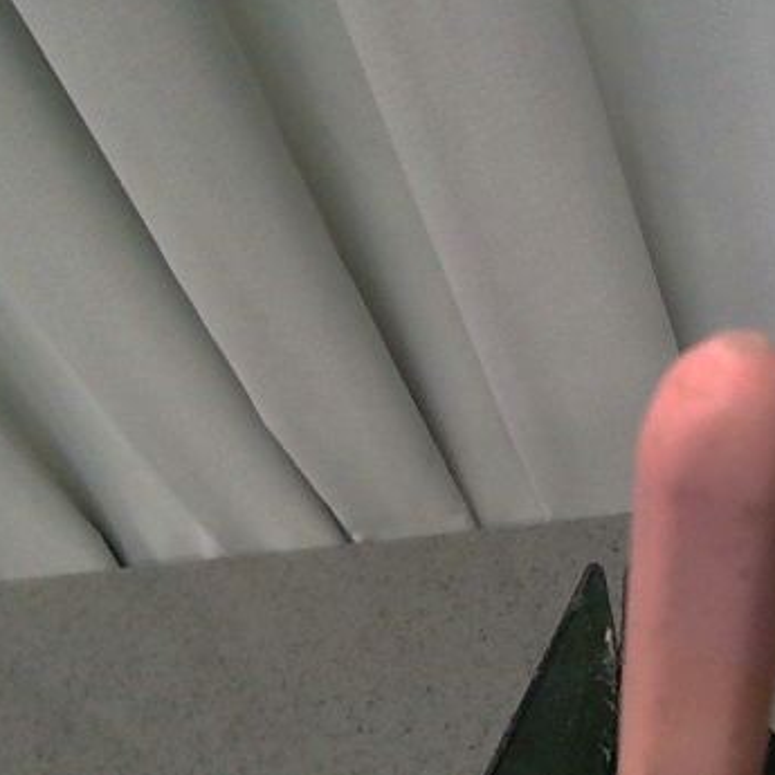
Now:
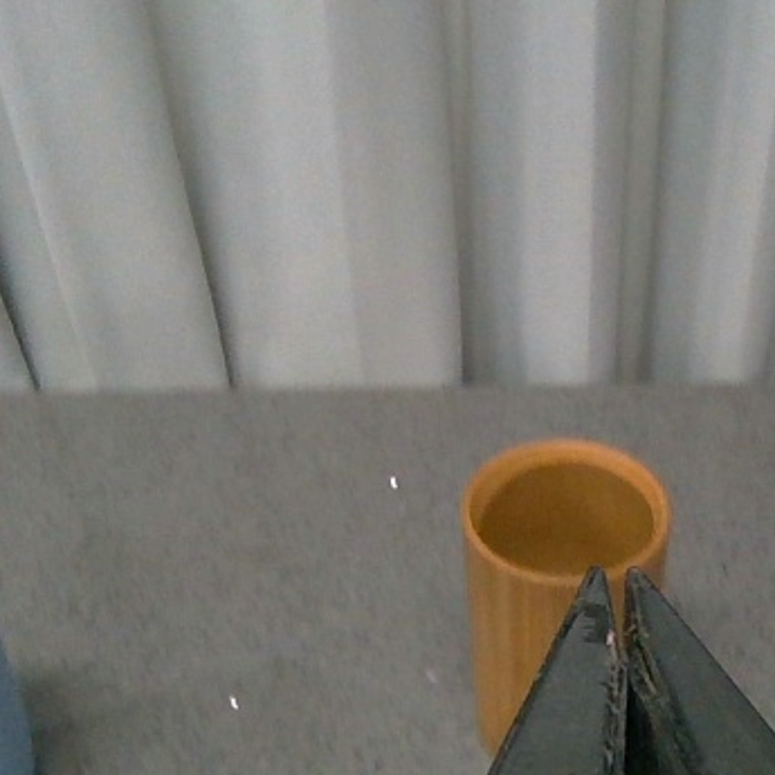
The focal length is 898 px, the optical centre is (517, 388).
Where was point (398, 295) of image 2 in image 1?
out of view
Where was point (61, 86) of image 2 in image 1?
[482, 157]
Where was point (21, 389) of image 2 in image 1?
[460, 528]
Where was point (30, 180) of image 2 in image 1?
[453, 289]
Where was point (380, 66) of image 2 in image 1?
out of view
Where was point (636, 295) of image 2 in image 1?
out of view
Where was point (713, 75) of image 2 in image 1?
out of view
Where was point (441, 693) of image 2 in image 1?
out of view
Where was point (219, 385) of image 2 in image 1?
hidden
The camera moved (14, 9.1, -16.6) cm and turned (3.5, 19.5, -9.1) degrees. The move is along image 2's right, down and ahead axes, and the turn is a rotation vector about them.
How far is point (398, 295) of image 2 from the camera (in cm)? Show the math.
Match in image 1: out of view, so can't triangulate
Depth ≈ 60.5 cm
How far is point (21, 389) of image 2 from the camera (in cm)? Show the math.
Match in image 1: (460, 528)
Lens distortion: small
Corrected for the turn = (460, 528) rotated by (-3.5, -19.5, 9.1) degrees = (102, 562)
Disparity in y = 562 - 389 = 173 px
Pixels from centre = 562 - 388 = 174 px
Depth = (focal length * move down - pixels from centre * move ahead) / disparity = (898 * 9.1 - 174 * (-16.6)) / 173 = (8171.8 - (-2888.4)) / 173 = 11060.2 / 173 = 63.9 cm
